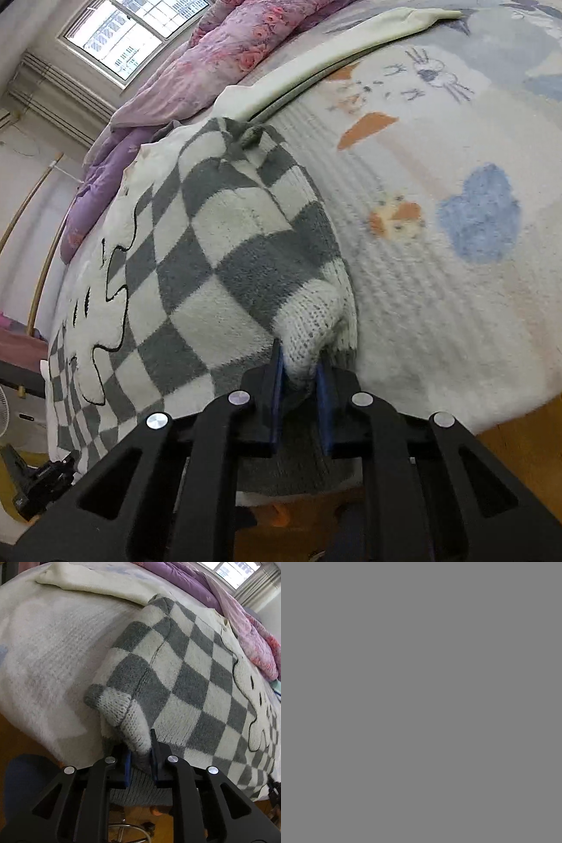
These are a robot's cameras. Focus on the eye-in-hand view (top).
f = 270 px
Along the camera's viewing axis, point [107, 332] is 0.21 m out.
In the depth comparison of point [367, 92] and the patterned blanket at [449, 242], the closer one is the patterned blanket at [449, 242].
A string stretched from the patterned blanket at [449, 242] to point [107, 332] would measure 0.28 m.
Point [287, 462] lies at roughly 0.11 m from the camera.
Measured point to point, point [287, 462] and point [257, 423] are 0.06 m apart.
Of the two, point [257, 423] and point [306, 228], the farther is point [306, 228].
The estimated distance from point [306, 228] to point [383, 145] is 0.10 m.
